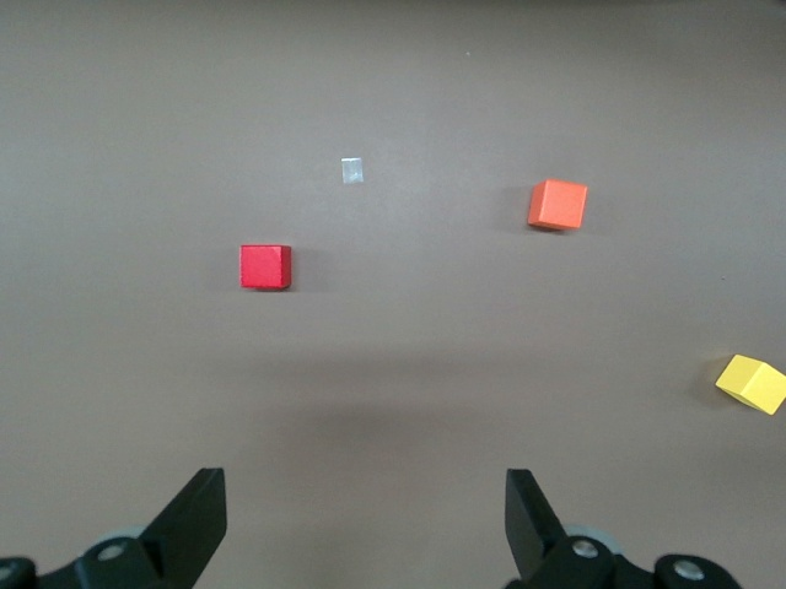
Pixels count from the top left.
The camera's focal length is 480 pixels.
How wide does the hand have to open to take the orange cube seen at (558, 199)?

about 5.8 cm

What distance separates the red block seen at (265, 264) from the camera?

about 54.6 cm

Tell me the distance between the camera and the orange cube seen at (558, 199).

about 54.0 cm

